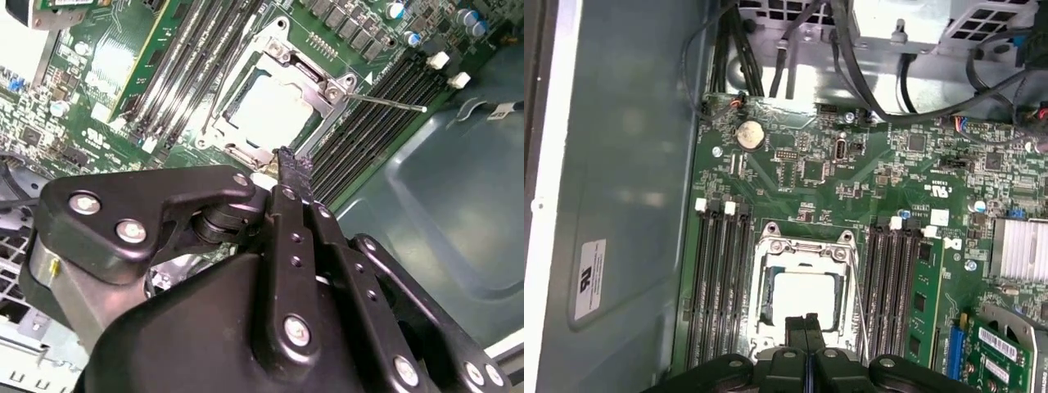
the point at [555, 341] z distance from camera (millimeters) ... 112
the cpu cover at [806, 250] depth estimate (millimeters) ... 233
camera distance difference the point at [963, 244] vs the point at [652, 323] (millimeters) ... 32
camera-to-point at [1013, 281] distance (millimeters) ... 235
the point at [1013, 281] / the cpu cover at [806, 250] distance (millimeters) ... 153
